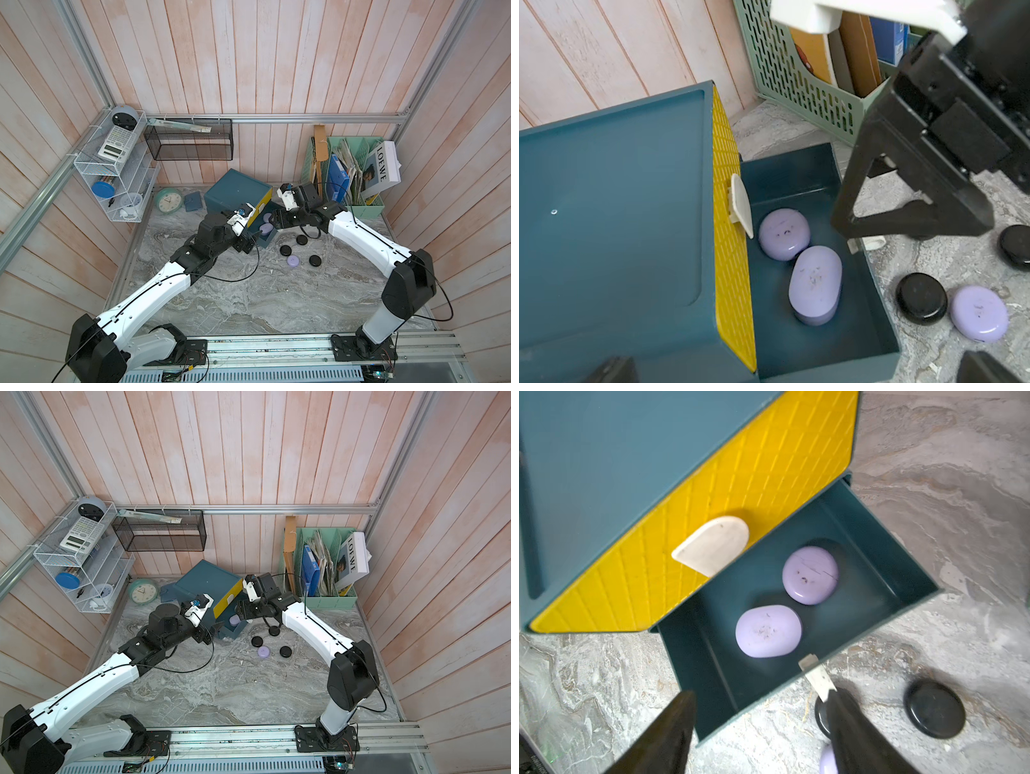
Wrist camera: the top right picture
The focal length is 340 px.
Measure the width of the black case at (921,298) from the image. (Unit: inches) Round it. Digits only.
2
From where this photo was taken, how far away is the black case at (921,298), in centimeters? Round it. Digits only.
33
